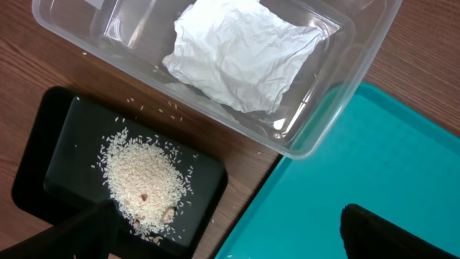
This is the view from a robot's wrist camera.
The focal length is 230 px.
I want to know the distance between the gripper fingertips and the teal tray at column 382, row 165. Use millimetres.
about 308mm

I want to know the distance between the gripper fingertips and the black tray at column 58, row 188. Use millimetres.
about 387mm

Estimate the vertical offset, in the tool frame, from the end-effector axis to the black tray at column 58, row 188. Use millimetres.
down: 170mm

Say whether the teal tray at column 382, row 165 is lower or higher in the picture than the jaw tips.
higher

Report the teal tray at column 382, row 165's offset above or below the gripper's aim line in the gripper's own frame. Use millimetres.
down: 112mm

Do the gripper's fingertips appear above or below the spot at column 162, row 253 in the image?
above

